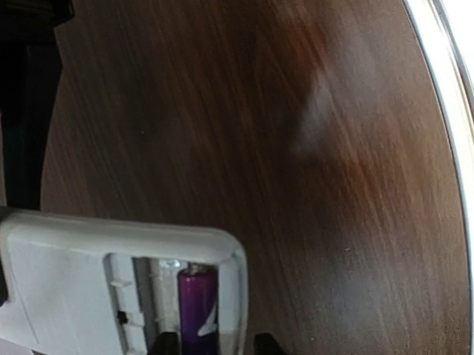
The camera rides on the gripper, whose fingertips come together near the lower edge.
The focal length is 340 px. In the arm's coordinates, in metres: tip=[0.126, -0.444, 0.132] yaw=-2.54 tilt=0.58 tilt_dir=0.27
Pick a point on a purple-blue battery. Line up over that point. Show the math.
Purple-blue battery: at (198, 282)
Going straight down, the gripper lands at: (215, 347)
Error right in the picture ≈ 0.001 m
Error up in the picture ≈ 0.030 m
Picture right, in the arm's axes = (cos(yaw), sin(yaw)) = (cos(-2.54), sin(-2.54)) = (-0.824, -0.566)
Picture up, in the arm's axes = (-sin(yaw), cos(yaw)) = (0.566, -0.824)
Move = error right × picture right + error up × picture up = 0.001 × (-0.824, -0.566) + 0.030 × (0.566, -0.824) = (0.016, -0.025) m
New position = tip + move = (0.126, -0.444) + (0.016, -0.025) = (0.142, -0.469) m
Distance to move = √(0.016² + (-0.025)²) = 0.030 m
Lined up already (within 0.02 m)? 0.030 ≥ 0.02, so no
